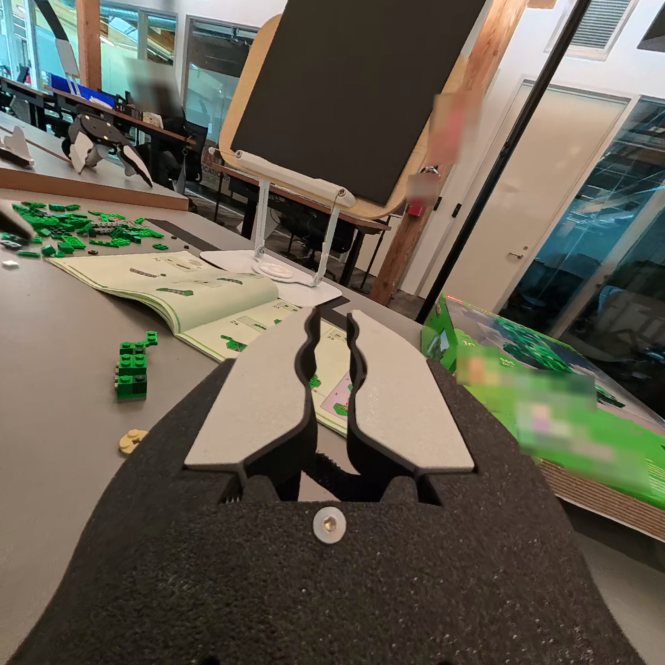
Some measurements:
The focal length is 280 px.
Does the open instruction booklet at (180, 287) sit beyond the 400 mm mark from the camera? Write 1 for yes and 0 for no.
0
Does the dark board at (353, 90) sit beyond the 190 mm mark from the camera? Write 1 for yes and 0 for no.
1
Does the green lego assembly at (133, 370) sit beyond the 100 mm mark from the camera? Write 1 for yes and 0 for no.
1
